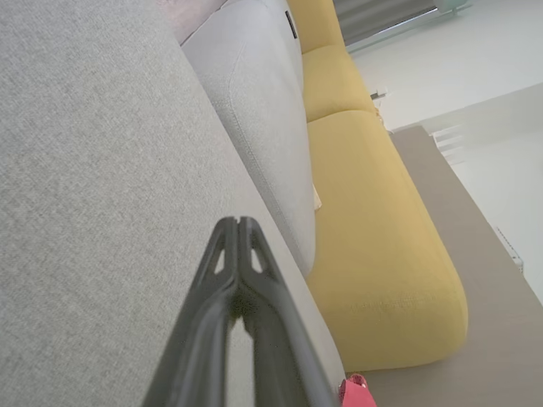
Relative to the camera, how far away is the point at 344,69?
2.150 m

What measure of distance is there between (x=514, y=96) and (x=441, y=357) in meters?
1.556

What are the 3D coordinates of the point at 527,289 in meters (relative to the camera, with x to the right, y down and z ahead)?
(0.749, 0.253, 1.081)

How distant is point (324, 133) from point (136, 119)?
1433 millimetres

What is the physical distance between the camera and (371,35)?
354.6 centimetres

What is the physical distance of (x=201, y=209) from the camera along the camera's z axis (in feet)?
0.949

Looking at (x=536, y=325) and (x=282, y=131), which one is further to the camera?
(x=536, y=325)

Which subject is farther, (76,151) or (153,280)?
(153,280)

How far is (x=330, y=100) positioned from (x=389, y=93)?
2.506 ft

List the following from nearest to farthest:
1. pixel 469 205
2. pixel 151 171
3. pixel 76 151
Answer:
1. pixel 76 151
2. pixel 151 171
3. pixel 469 205

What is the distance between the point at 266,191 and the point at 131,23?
479 millimetres

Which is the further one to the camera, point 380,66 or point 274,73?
point 380,66

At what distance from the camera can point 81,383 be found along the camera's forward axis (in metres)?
0.150

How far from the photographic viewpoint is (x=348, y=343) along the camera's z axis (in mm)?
935

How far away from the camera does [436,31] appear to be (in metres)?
2.955

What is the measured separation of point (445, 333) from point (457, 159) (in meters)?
1.418

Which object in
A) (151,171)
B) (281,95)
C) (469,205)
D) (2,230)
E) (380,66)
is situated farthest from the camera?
(380,66)

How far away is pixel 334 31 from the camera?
104.63 inches

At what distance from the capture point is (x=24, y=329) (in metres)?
0.131

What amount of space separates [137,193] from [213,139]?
0.556ft

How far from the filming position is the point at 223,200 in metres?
0.340

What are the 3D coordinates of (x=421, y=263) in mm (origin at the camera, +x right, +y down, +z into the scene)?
(374, 149, 913)

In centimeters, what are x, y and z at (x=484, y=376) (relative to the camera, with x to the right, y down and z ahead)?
(54.8, 44.9, 94.5)
